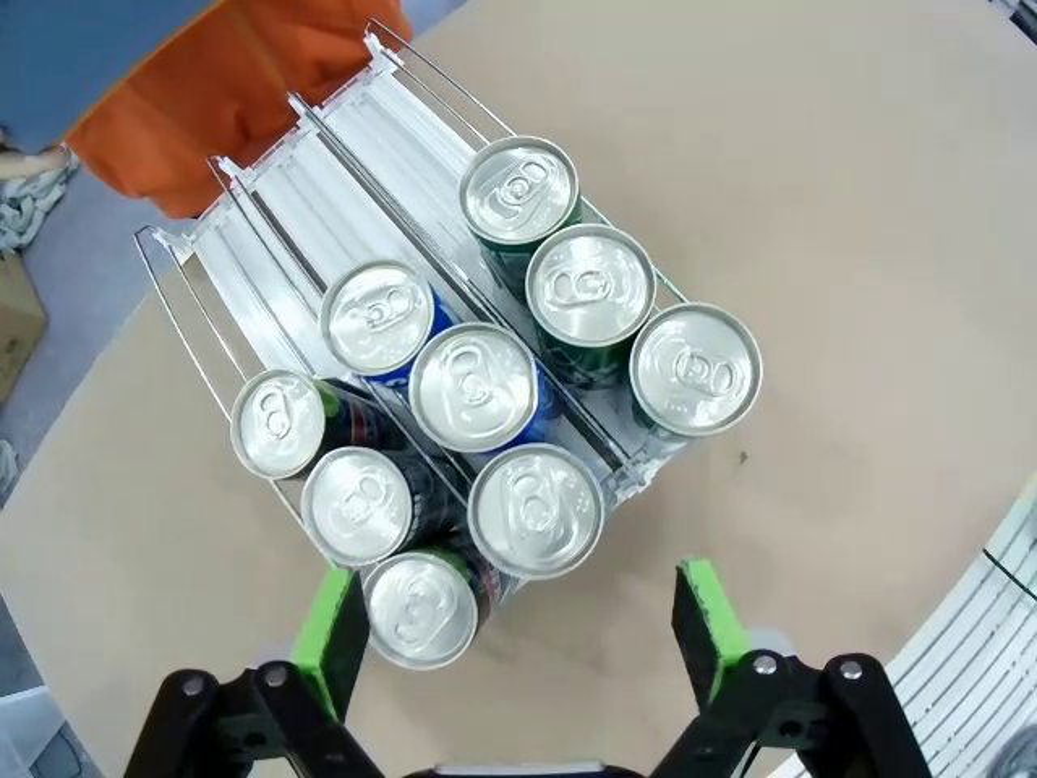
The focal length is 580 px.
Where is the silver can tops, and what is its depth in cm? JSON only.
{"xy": [470, 384], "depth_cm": 22.7}
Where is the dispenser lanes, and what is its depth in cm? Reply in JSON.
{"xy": [349, 156], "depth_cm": 40.2}
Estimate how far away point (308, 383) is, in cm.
25.6
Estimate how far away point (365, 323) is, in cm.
23.8
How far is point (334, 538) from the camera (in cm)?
24.5
